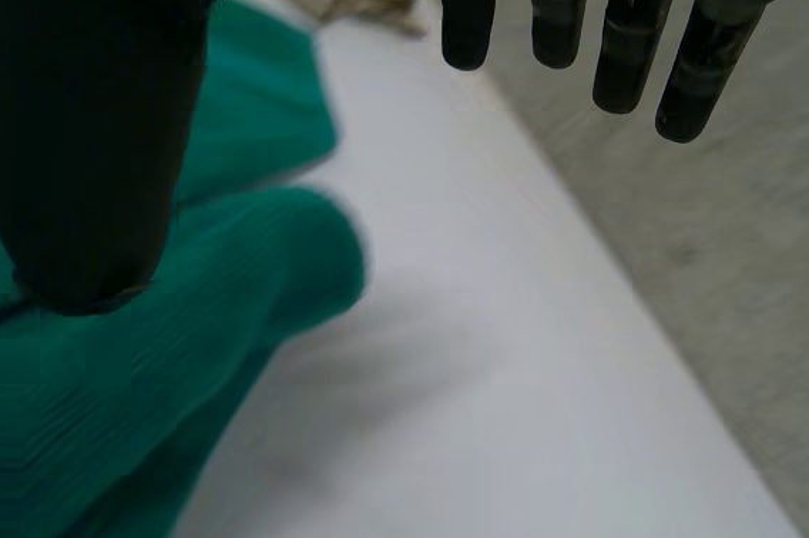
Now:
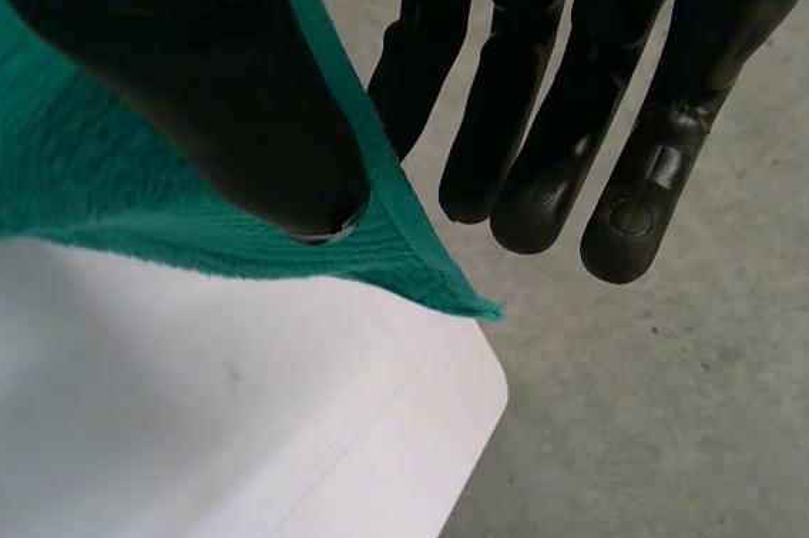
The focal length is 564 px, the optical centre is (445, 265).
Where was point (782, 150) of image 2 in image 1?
out of view
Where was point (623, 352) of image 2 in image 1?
out of view
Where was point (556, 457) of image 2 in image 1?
out of view
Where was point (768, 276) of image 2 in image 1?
out of view
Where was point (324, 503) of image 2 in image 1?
out of view
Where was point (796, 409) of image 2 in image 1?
out of view
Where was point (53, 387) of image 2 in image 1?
out of view
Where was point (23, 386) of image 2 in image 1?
out of view
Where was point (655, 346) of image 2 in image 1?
out of view
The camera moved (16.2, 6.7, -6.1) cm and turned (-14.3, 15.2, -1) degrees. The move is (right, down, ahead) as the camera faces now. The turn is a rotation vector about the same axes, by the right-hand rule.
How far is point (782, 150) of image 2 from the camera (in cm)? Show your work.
Match in image 1: out of view, so can't triangulate
Depth by eye ≈ 57.9 cm
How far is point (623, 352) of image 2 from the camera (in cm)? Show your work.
Match in image 1: out of view, so can't triangulate
Depth by eye ≈ 71.3 cm
